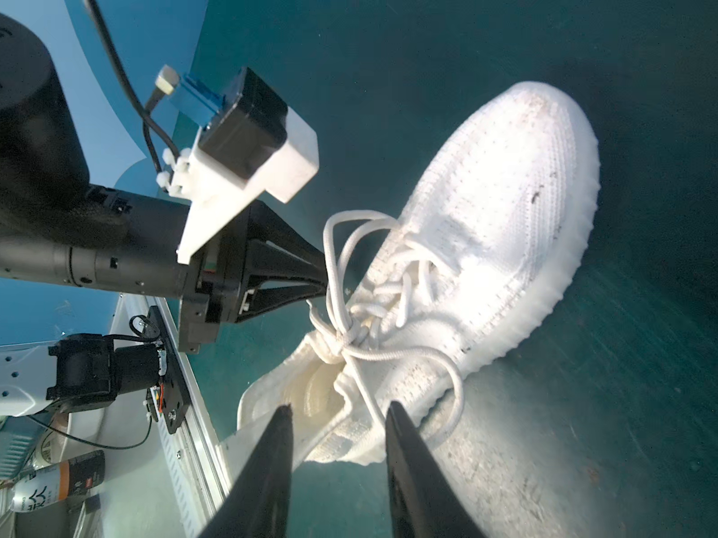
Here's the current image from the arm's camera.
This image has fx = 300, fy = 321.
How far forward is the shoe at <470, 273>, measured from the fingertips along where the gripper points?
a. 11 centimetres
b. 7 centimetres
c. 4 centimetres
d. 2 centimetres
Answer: b
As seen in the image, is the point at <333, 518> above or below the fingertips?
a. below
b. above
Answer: a
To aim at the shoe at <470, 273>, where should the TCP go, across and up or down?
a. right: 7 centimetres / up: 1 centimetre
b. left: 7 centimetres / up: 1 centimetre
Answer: a
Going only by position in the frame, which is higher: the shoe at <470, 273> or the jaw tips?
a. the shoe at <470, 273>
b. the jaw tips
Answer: a
